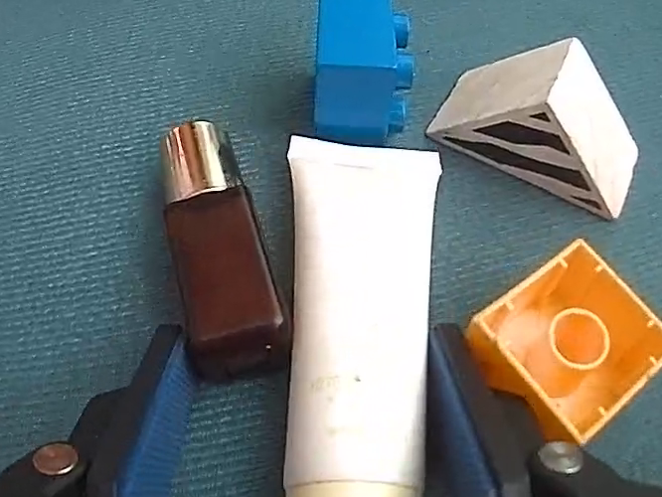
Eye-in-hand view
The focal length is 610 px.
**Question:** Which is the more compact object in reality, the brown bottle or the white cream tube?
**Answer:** The brown bottle.

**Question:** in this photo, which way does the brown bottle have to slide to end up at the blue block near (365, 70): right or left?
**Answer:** Right.

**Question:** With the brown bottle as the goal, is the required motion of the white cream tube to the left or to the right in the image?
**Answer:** Left.

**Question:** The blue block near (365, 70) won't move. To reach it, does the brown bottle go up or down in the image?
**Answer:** Up.

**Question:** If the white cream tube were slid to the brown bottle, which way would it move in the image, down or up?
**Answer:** Down.

